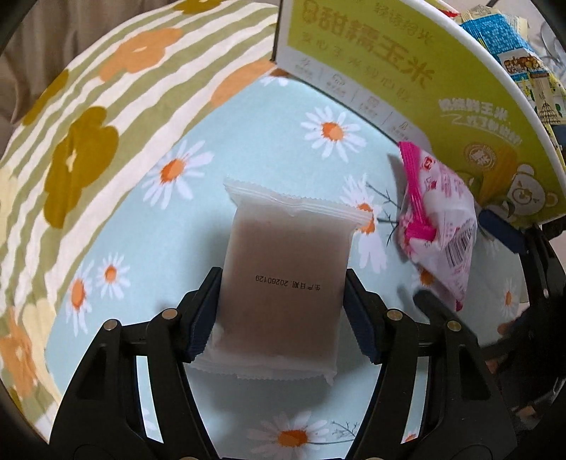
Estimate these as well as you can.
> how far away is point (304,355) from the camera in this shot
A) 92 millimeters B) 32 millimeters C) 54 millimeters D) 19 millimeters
A) 92 millimeters
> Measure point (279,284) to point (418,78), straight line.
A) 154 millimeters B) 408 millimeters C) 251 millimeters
A) 154 millimeters
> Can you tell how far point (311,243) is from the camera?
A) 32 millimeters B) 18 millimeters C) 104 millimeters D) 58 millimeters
C) 104 millimeters
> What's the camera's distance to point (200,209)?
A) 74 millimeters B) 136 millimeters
B) 136 millimeters
